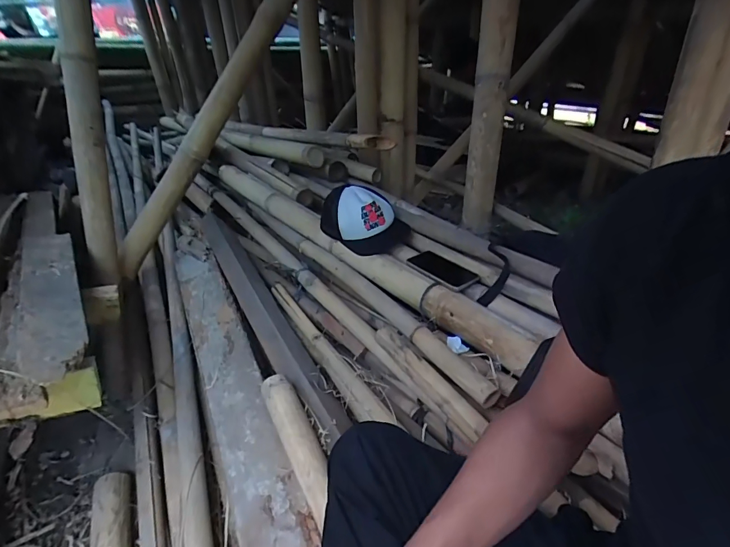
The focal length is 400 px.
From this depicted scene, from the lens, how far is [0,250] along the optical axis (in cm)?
81.1

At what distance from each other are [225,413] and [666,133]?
3.082 ft

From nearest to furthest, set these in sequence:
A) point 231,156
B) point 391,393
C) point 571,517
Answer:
point 571,517 → point 391,393 → point 231,156

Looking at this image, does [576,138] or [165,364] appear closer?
[165,364]

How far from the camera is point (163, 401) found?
0.803 metres

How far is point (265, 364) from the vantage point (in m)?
0.801

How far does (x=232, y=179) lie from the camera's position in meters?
1.441

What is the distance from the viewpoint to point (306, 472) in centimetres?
58.3

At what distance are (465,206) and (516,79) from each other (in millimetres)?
765

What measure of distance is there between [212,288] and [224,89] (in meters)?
0.460

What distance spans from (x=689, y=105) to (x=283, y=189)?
1043 millimetres

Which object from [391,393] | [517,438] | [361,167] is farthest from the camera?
[361,167]

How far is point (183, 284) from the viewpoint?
1.034 metres

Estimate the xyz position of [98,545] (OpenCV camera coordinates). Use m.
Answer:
(-0.475, 0.484, 0.719)

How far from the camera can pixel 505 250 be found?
2.733ft

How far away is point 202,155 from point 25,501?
853 mm

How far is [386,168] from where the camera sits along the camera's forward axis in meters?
1.294

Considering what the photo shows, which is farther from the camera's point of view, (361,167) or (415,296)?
(361,167)

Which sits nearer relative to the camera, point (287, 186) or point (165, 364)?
point (165, 364)

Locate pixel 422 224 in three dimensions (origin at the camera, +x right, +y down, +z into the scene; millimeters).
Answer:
(143, -122, 1013)

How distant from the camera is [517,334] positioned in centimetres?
74.5

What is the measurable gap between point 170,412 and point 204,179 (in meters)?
0.971

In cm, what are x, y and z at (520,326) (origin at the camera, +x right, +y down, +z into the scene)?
(29.3, 10.0, 76.2)
